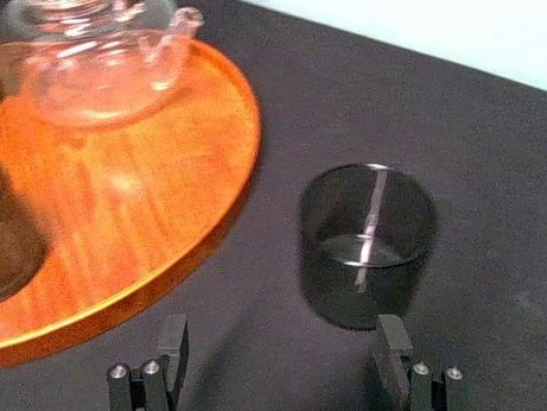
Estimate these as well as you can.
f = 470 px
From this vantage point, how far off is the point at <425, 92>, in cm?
about 37.6 centimetres
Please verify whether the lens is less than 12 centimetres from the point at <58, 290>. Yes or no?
no
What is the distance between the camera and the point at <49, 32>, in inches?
about 12.4 inches
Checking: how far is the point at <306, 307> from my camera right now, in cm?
about 25.2 centimetres
